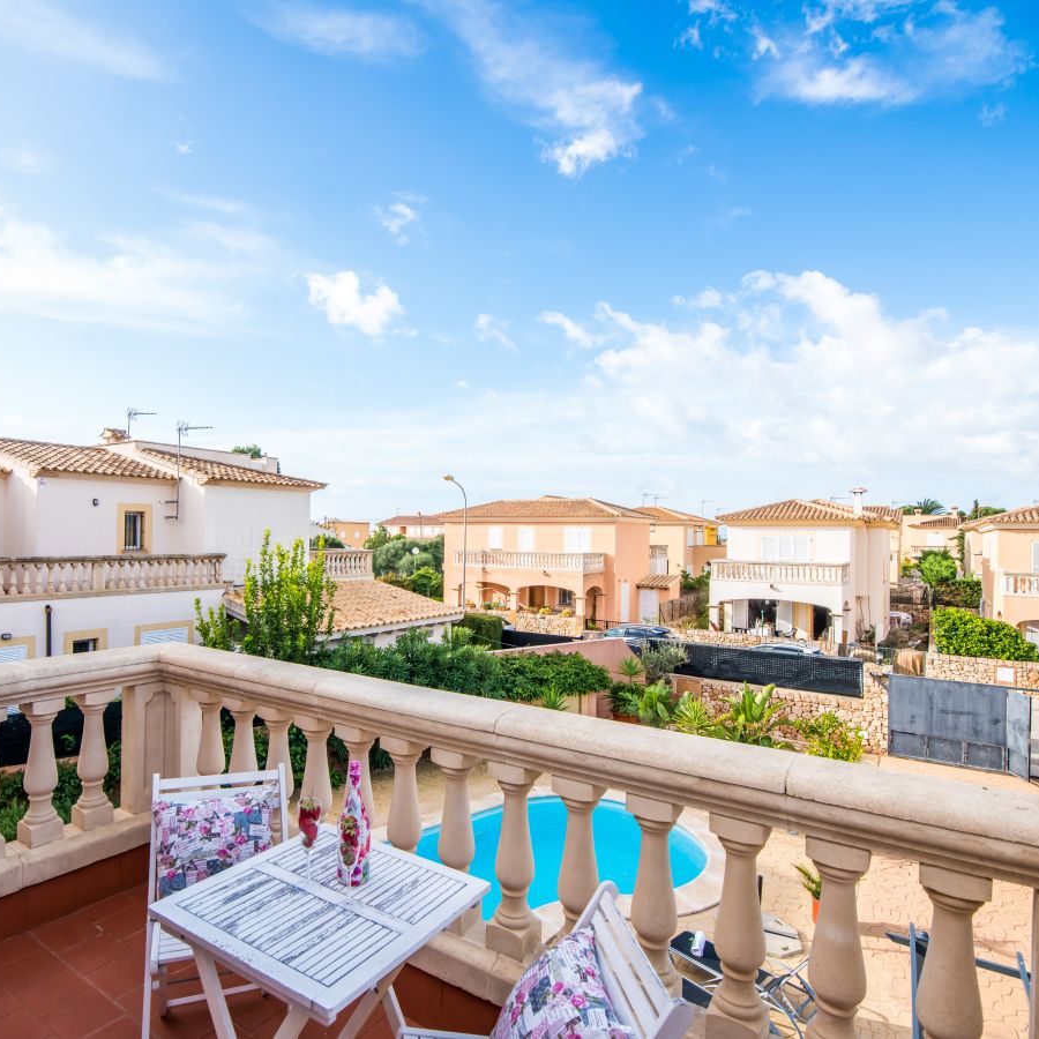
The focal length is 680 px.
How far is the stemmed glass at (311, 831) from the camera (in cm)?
225.0
